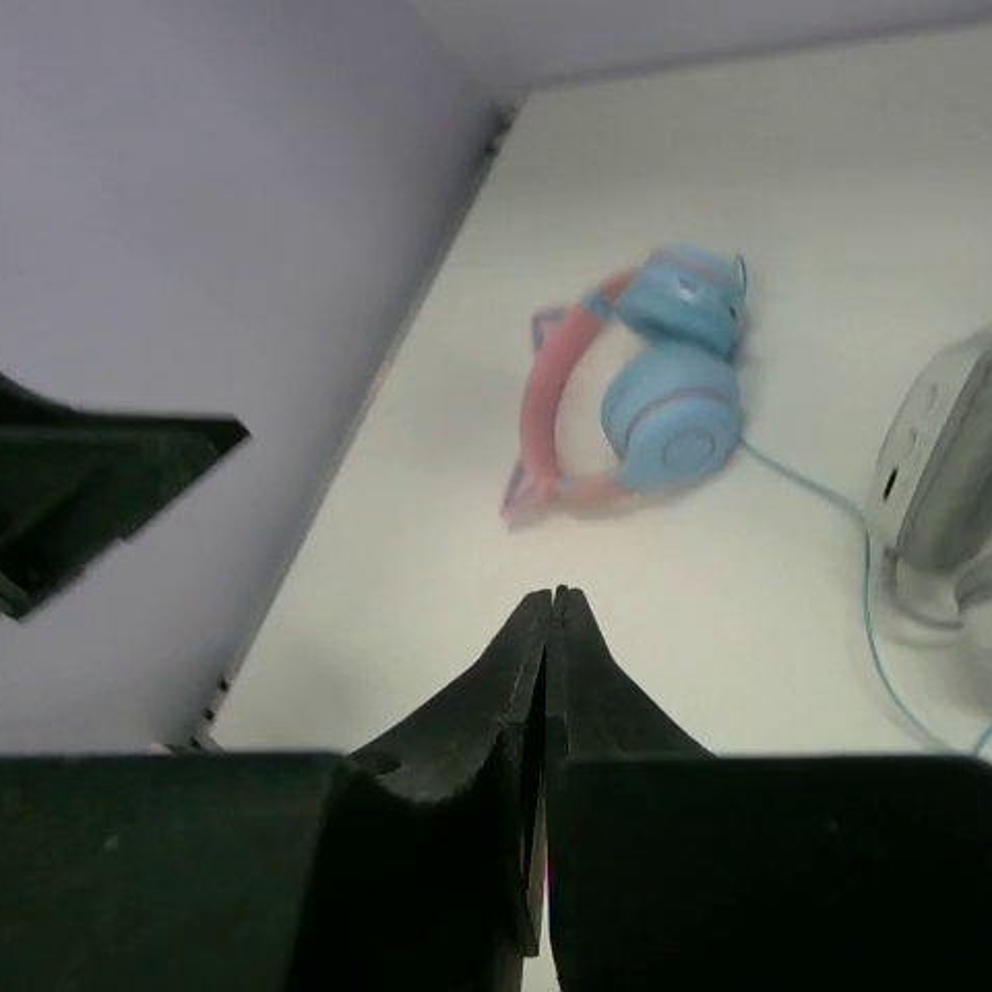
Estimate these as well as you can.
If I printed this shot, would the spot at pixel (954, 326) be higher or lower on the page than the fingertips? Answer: Higher.
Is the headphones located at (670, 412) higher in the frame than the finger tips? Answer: Yes.
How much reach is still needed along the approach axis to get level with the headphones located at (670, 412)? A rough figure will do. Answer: ~0.26 meters.
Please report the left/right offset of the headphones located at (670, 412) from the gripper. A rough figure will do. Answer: 0.06 meters to the right.
